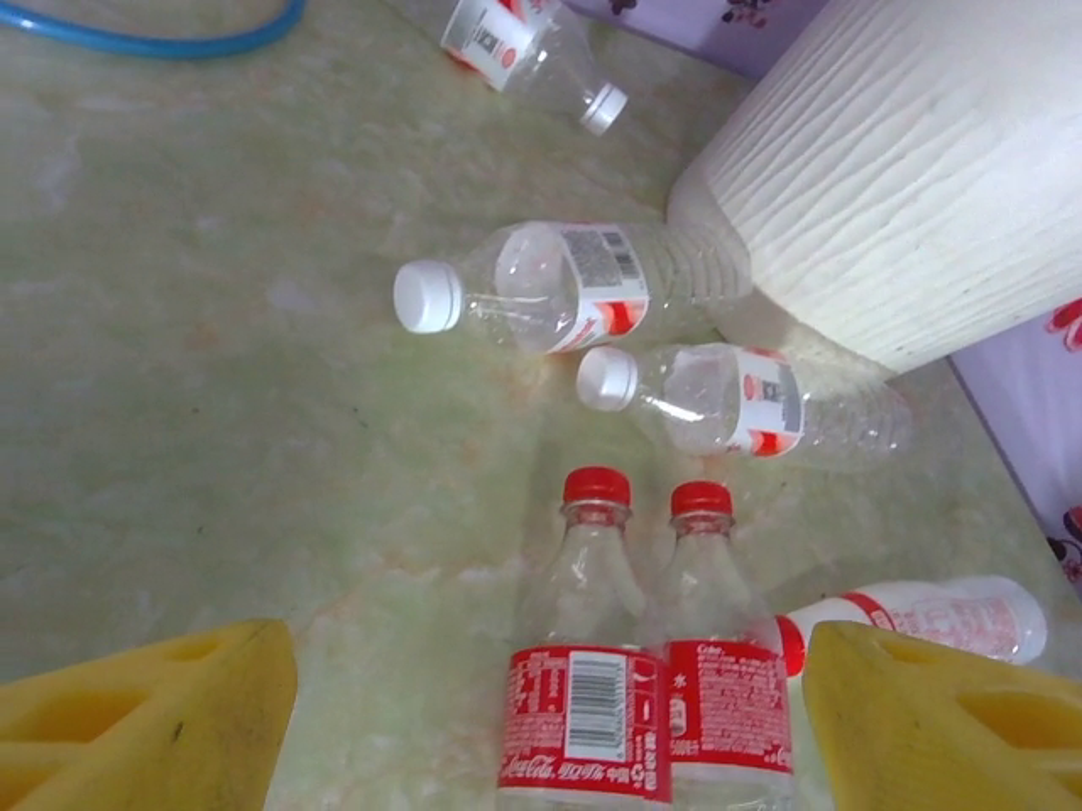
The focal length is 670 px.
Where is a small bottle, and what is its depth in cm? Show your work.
Position in the image: (719, 397)
Edge pixels: (740, 451), (750, 350)
Apparent size = √((750 − 740)² + (451 − 350)²) = 101 px
Physical size ≈ 5.5 cm
Distance = focal length × physical size / apparent size = 670 × 5.5 / 101 = 36.5 cm
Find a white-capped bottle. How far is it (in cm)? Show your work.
Position in the image: (546, 286)
Edge pixels: (572, 223), (572, 348)
Apparent size = 348 − 223 = 125 px
Physical size ≈ 6.2 cm
Distance = focal length × physical size / apparent size = 670 × 6.2 / 125 = 33.2 cm
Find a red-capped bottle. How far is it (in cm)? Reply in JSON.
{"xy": [731, 747], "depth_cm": 24.4}
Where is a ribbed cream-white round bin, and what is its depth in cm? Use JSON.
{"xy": [896, 176], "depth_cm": 35.8}
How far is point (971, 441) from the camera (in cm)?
60.3
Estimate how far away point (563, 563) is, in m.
0.277
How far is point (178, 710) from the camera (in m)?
0.067
